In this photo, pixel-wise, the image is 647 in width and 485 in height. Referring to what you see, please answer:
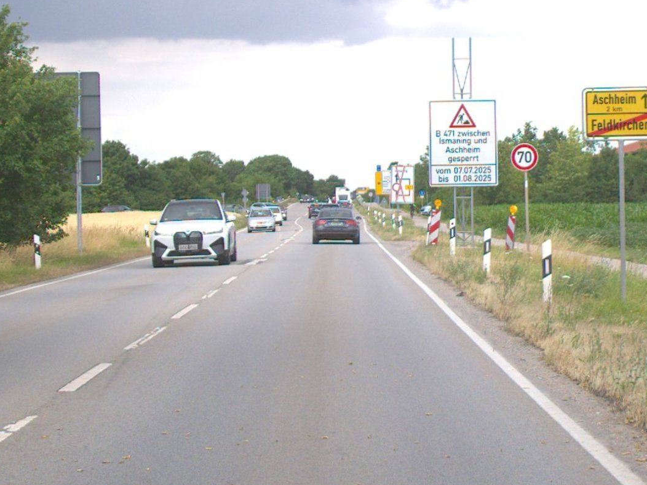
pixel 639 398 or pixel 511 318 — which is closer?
pixel 639 398

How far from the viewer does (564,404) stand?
16263 millimetres

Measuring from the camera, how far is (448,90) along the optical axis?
61137 mm

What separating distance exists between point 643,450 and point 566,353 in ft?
24.0

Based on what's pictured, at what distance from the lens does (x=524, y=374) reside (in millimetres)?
19185

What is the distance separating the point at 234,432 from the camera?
14.2 m

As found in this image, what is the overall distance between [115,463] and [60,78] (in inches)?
1709

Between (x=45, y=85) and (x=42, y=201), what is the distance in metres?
3.41

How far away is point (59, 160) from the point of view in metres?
53.3

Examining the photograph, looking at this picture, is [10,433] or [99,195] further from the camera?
[99,195]

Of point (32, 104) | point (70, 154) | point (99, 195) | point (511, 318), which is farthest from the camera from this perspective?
point (99, 195)

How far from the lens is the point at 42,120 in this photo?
52812mm

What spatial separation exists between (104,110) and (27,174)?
43.4 feet

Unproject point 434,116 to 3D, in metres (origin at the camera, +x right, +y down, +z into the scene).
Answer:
(3.23, -3.64, 61.31)

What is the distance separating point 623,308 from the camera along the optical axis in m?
26.8

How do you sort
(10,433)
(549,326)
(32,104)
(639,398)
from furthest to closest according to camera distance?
(32,104) → (549,326) → (639,398) → (10,433)

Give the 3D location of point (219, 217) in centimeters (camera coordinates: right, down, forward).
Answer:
(-265, -63, 5371)

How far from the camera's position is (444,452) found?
13.0 metres

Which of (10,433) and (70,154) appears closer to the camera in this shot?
(10,433)

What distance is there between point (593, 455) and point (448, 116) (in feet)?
158

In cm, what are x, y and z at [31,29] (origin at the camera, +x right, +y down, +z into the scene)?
(-624, -453, 4505)

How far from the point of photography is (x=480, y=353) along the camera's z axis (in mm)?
21754

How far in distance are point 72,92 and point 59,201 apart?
10.9 ft
